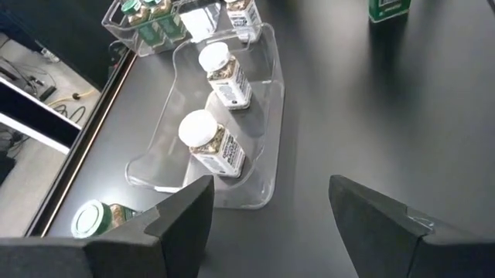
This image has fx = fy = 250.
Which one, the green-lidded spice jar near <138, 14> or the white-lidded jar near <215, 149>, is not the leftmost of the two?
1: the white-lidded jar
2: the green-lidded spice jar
1
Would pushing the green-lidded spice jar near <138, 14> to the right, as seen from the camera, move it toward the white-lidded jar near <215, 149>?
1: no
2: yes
2
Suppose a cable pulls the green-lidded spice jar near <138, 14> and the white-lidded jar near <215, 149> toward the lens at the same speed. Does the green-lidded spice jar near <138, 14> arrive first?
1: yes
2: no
2
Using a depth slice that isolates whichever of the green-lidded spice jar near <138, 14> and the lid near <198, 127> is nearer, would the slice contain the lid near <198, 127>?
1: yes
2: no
1
